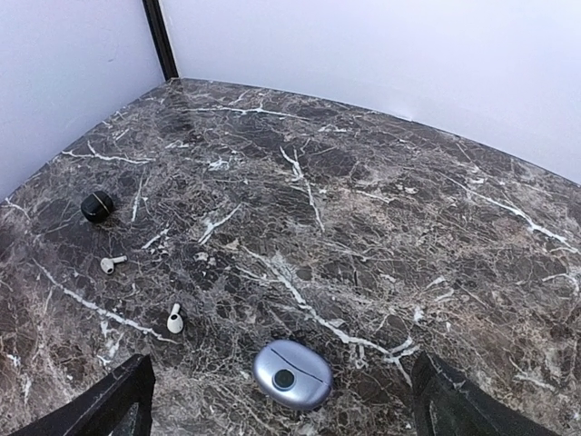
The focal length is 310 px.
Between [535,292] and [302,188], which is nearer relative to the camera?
[535,292]

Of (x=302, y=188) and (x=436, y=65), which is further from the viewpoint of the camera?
(x=436, y=65)

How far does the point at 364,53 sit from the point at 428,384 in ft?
1.704

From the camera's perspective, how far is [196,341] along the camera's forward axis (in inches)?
10.13

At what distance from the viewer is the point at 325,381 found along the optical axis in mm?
203

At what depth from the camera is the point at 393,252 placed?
11.88 inches

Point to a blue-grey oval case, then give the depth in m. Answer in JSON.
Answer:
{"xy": [291, 375], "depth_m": 0.205}

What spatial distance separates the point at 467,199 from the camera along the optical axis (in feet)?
1.113

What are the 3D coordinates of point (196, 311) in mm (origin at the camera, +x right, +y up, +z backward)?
(-81, -87, -279)

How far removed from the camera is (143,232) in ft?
1.167

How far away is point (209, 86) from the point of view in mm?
646

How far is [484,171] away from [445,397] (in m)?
0.401

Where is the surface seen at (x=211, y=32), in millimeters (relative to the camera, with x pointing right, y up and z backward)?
(-159, 424, -609)

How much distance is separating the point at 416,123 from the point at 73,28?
2.411 ft

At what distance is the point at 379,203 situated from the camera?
1.149ft

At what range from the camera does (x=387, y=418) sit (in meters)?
0.196

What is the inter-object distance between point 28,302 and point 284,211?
1.145 ft

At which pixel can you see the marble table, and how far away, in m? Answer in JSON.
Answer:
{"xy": [380, 182], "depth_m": 0.373}

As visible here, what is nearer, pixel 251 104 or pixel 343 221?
pixel 343 221
